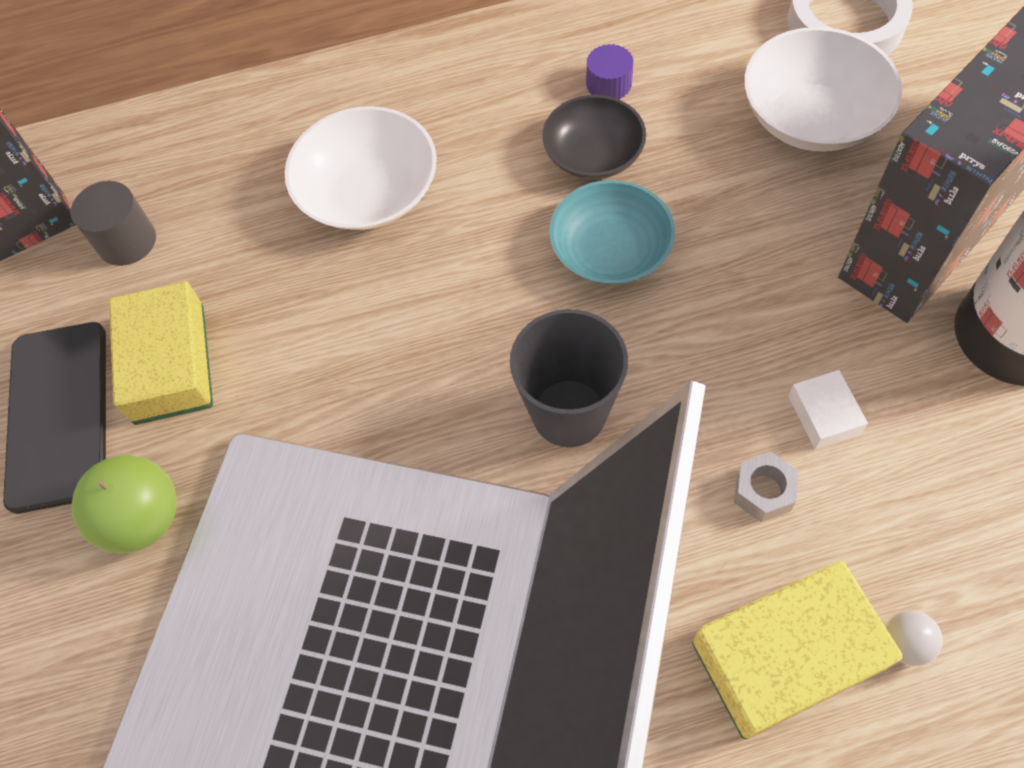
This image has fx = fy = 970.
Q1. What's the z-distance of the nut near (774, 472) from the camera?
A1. 26.4 in.

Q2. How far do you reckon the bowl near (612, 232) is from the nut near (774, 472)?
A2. 9.2 in.

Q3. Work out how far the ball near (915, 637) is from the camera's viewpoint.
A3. 23.4 in.

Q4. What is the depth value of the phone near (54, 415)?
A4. 28.6 in.

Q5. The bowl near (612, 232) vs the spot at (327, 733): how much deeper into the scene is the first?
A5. 6.6 in.

